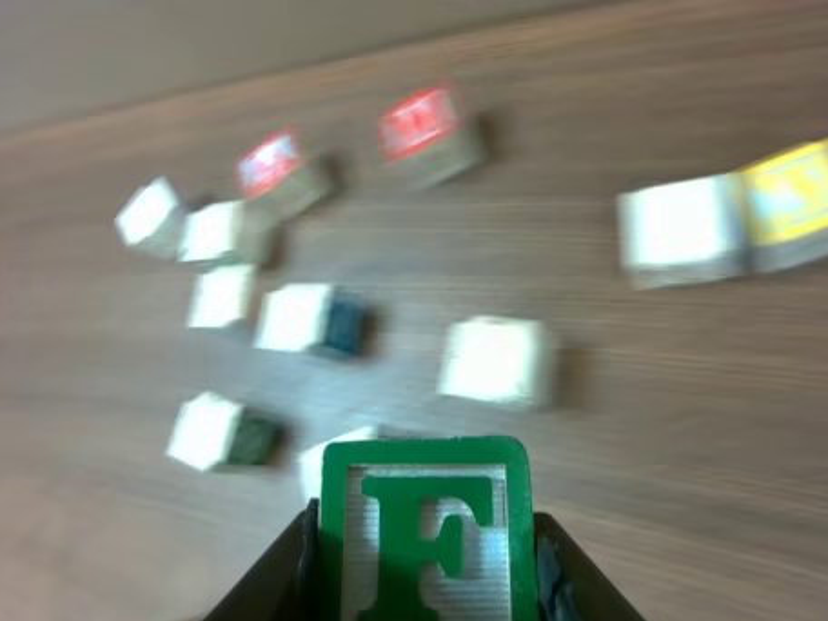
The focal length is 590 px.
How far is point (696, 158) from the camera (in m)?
0.245
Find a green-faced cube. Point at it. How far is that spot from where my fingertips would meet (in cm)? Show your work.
Where the fingertips would meet: at (428, 542), depth ≈ 9.5 cm
Green-faced cube: at (429, 565), depth ≈ 8.2 cm
Forward = object depth − fingertip depth = 8.2 − 9.5 = -1.3 cm
Right of the fingertips ≈ 0.0 cm
Down from the fingertips ≈ -0.1 cm
Total distance = √(forward² + right² + down²) = √((-1.3)² + 0.0² + (-0.1)²) = 1.3 cm
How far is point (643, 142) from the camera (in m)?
0.257
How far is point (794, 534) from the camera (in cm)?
19.7
